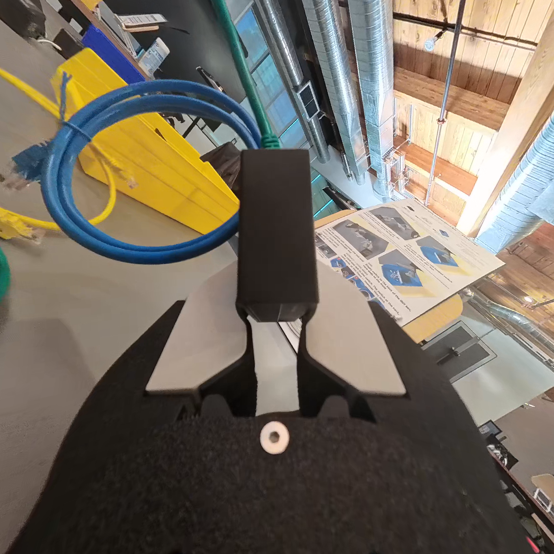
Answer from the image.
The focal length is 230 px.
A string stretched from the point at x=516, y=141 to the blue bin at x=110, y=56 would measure 3.19 metres.
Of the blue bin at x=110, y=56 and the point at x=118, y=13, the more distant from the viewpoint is the point at x=118, y=13.
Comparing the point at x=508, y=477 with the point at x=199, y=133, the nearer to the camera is the point at x=508, y=477.
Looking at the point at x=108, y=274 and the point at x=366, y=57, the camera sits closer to the point at x=108, y=274.
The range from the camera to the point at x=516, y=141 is 2.15 metres.
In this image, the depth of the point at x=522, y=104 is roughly 1.91 metres.
